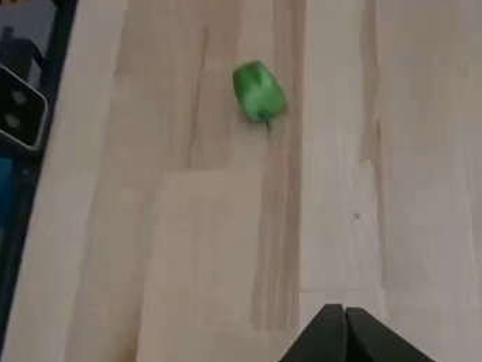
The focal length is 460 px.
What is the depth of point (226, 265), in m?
0.267
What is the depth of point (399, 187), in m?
0.261
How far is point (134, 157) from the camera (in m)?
0.304
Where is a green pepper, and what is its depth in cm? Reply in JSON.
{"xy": [256, 88], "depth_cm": 27.1}
